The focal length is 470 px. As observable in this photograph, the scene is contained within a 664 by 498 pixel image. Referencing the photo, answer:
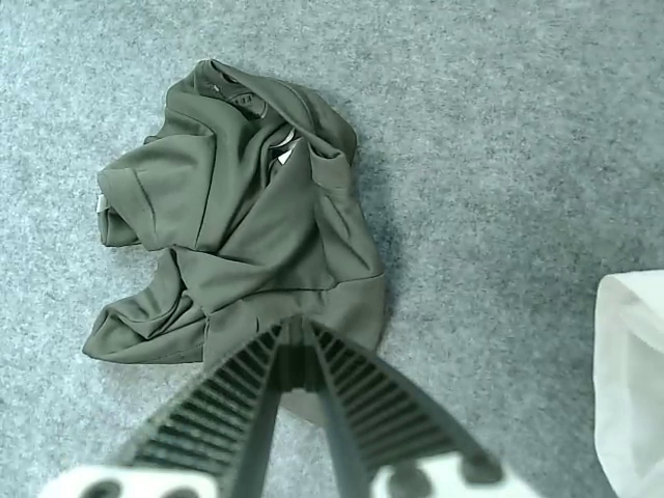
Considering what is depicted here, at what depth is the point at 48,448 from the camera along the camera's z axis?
1.046 feet

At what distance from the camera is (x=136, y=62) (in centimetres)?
35.8

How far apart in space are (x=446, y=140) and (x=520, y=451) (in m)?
0.20

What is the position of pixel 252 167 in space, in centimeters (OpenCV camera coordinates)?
(-4.7, -5.1, 28.7)

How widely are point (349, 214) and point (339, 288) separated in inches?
1.85

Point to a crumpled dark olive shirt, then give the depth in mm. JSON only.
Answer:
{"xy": [250, 218], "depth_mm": 289}

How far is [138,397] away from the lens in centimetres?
31.7

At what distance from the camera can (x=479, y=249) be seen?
30.0 cm

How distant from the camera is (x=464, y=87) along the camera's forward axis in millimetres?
320

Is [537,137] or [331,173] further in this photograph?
[537,137]

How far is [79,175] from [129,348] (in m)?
0.14

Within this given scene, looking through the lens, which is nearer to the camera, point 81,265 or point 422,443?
point 422,443

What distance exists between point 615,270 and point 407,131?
15.7 cm

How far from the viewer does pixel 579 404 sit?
27.9 centimetres

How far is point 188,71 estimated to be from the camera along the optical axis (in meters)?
0.35

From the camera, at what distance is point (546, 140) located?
307 mm

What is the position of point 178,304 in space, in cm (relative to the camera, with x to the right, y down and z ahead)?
(-9.8, 3.5, 30.6)

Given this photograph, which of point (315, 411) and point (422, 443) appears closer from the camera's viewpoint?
point (422, 443)
